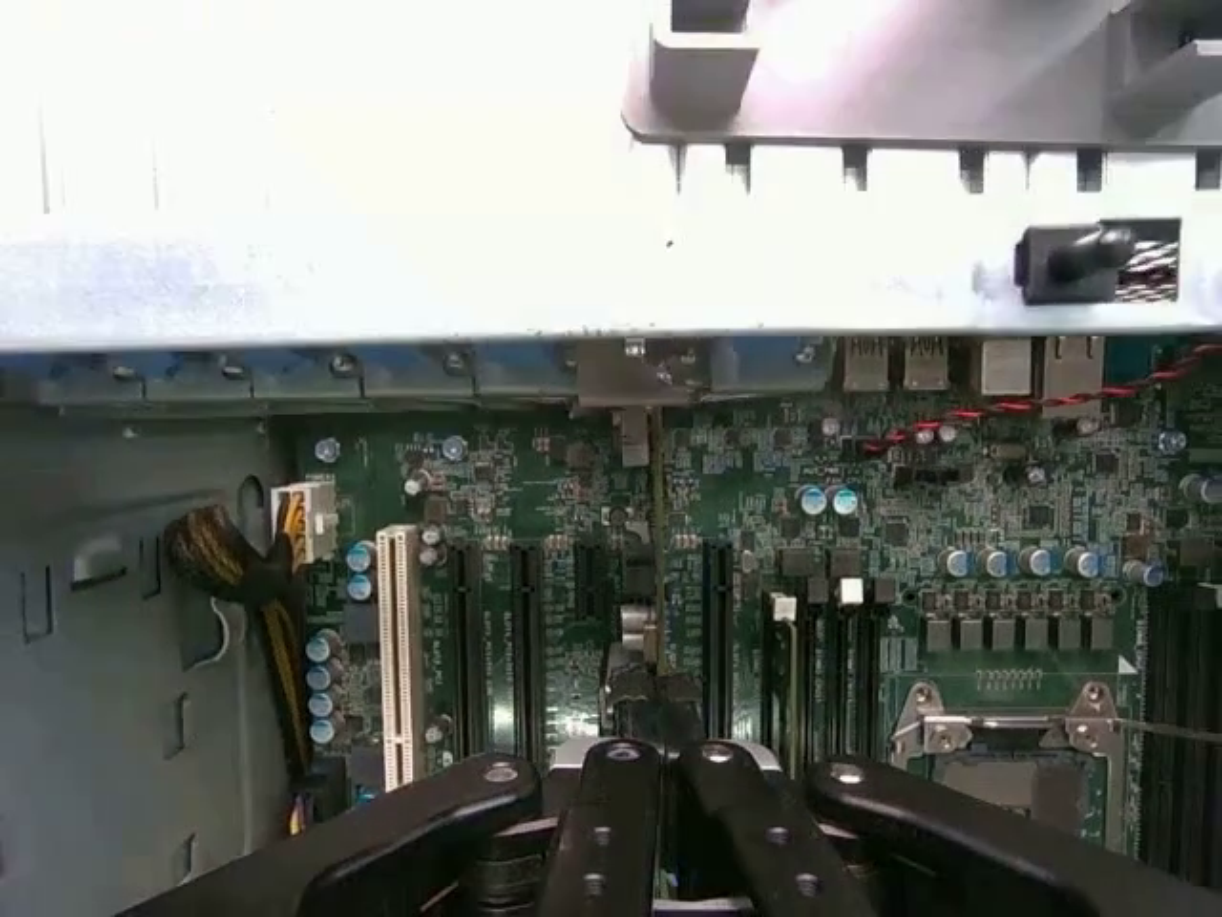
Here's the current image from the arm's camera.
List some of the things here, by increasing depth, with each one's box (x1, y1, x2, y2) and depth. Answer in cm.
- black cable bundle: [164, 495, 311, 783]; 17.7 cm
- red twisted wire: [861, 342, 1222, 457]; 22.8 cm
- green circuit board: [292, 392, 1174, 852]; 23.5 cm

